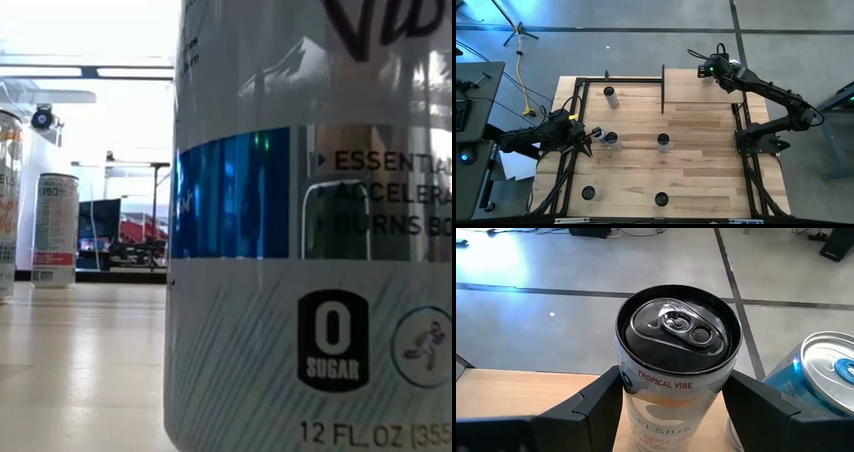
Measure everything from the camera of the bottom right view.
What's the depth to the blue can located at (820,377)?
About 0.100 metres
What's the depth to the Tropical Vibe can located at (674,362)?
About 0.079 metres
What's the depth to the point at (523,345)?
About 1.507 metres
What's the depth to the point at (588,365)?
About 1.421 metres
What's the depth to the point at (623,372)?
About 0.089 metres
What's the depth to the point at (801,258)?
About 2.485 metres
